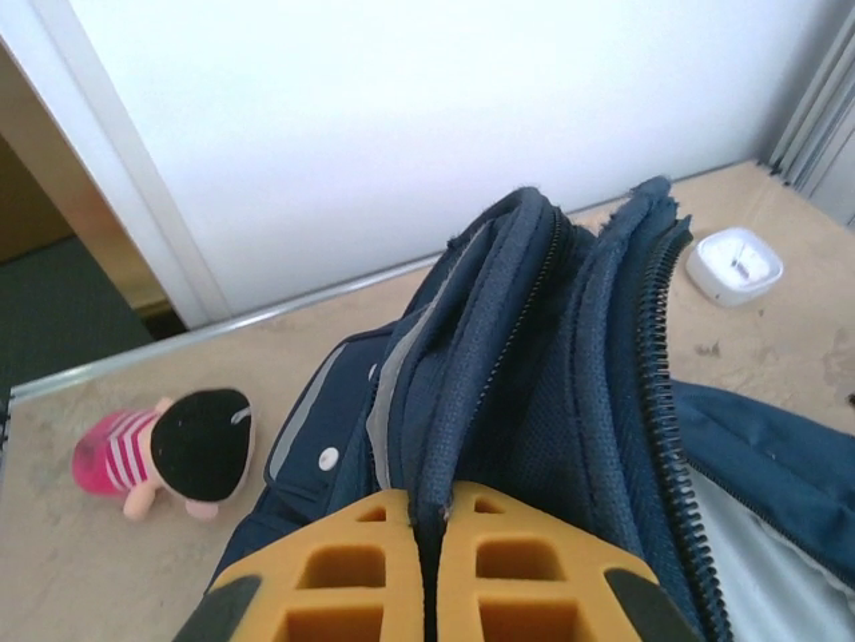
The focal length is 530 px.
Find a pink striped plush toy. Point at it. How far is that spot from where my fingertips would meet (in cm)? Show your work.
Where the fingertips would meet: at (433, 515), depth ≈ 9.3 cm
Pink striped plush toy: at (174, 448), depth ≈ 47.9 cm
Forward = object depth − fingertip depth = 47.9 − 9.3 = 38.6 cm
Right of the fingertips ≈ -23.1 cm
Down from the fingertips ≈ 8.3 cm
Total distance = √(forward² + right² + down²) = √(38.6² + (-23.1)² + 8.3²) = 45.7 cm
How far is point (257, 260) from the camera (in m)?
0.703
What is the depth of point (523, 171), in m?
0.746
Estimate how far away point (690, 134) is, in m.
0.798
